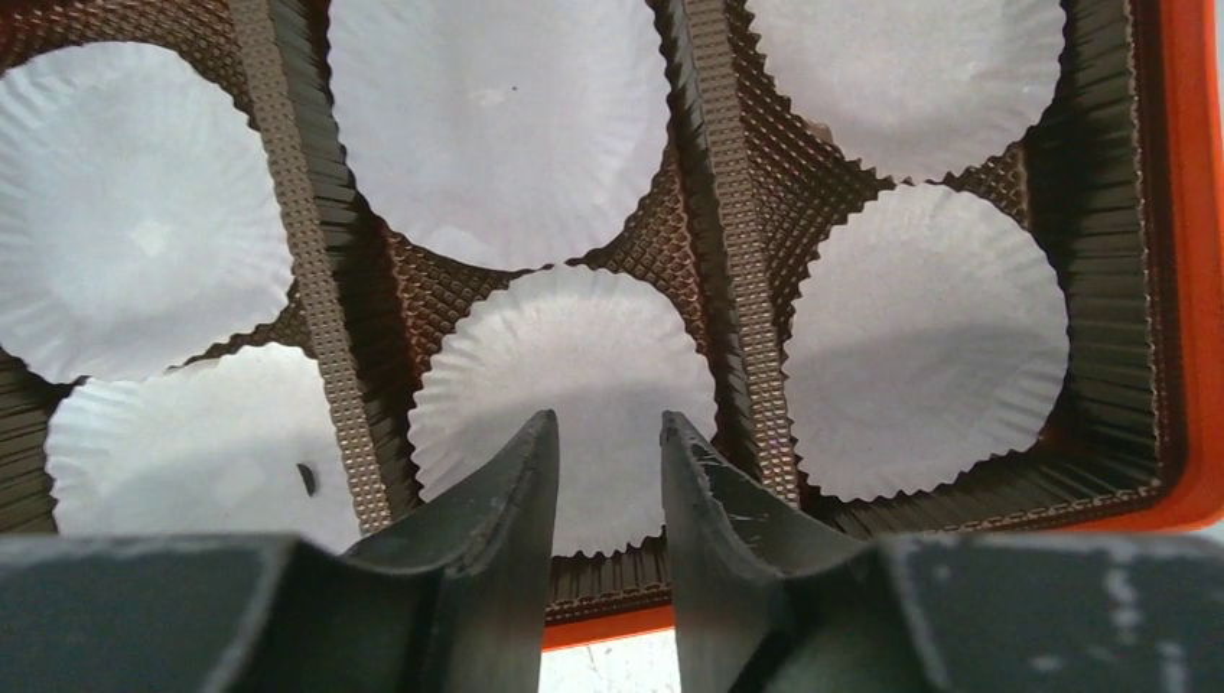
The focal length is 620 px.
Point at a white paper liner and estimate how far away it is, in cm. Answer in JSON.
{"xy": [146, 260], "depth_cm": 19.1}
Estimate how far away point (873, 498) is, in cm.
18.9
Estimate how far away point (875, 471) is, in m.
0.18
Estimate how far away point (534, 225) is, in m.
0.19
